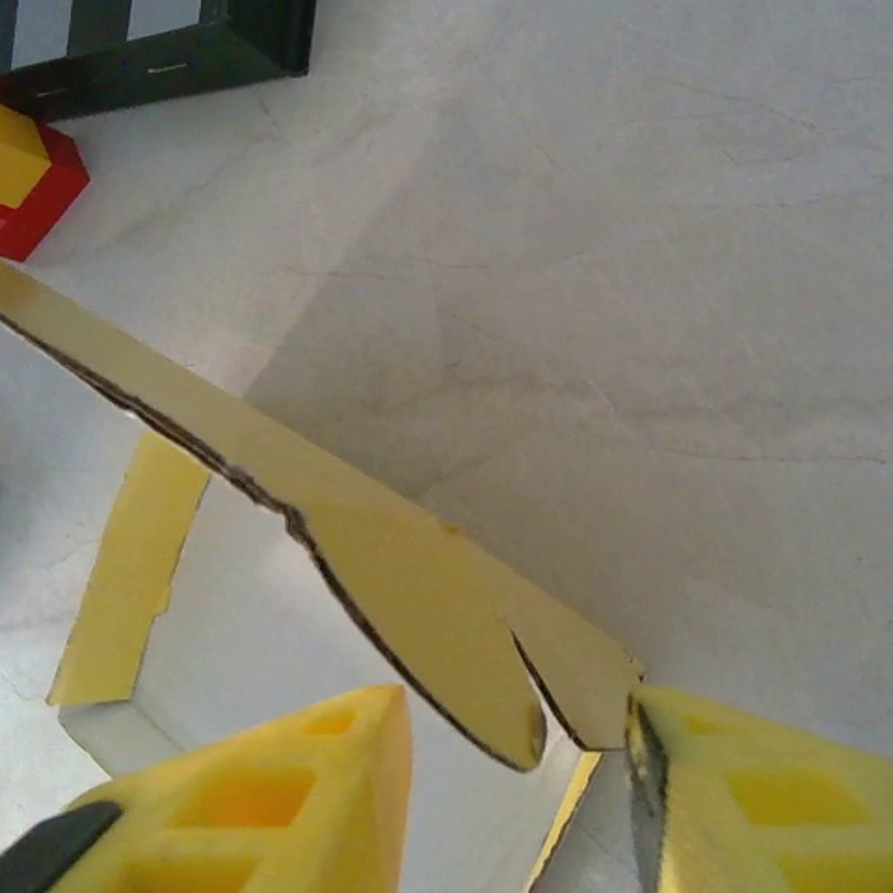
1. Should the box @ (53, 60) be moved right or left so that it lands in the horizontal middle of the photo?
right
2. Which vertical direction in image space increases the gripper's clearance from the box @ (53, 60)?
down
3. Would the fingertips go beyond being level with the box @ (53, 60) if the gripper moved 100 mm the way it points? Reply YES or NO.
NO
